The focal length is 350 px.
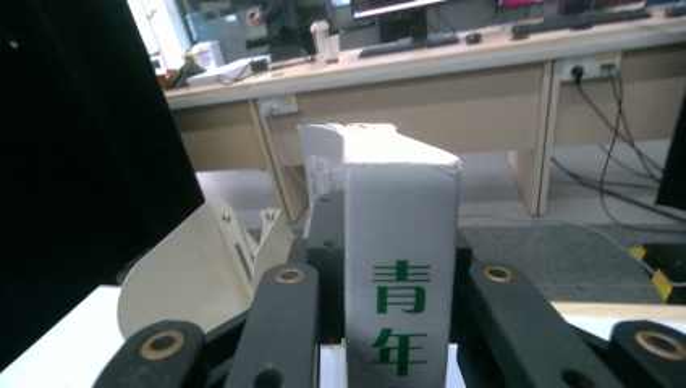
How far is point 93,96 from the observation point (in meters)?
1.232

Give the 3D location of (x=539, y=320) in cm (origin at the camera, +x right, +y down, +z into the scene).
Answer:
(3.3, 2.1, 5.9)

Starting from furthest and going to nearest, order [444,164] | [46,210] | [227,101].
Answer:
[227,101] → [46,210] → [444,164]

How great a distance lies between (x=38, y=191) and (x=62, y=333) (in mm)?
991

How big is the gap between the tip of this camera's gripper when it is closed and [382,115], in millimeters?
1385

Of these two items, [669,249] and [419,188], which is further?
[669,249]

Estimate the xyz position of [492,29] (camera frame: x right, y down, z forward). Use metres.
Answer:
(0.667, -0.734, 1.556)

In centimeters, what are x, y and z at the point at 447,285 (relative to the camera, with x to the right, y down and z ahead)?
(2.1, 1.8, 7.0)

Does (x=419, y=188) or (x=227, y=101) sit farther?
(x=227, y=101)

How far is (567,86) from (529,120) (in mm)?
163

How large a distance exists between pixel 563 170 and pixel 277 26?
3.225m

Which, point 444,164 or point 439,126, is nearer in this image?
point 444,164

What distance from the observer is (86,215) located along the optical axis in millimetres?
1349

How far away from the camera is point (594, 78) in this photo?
47.48 inches

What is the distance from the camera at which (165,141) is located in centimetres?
139.2

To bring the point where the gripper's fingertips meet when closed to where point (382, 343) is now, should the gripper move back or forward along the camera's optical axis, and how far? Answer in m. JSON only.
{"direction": "back", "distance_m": 0.039}

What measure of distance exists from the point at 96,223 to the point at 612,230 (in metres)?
2.044

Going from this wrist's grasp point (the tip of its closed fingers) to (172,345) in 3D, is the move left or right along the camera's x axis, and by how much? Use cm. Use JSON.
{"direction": "left", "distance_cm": 3.7}

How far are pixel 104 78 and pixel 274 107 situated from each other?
0.622m

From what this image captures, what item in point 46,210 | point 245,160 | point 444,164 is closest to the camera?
point 444,164

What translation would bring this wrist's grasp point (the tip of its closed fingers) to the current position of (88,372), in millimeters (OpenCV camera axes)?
(-304, 200, 292)

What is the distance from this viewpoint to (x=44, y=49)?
1.150 meters

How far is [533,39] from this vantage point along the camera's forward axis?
49.33 inches

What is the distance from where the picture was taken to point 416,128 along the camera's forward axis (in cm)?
144.9

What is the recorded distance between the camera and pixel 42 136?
119.2 cm

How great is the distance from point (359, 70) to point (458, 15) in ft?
2.428

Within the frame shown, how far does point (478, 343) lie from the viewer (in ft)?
0.235
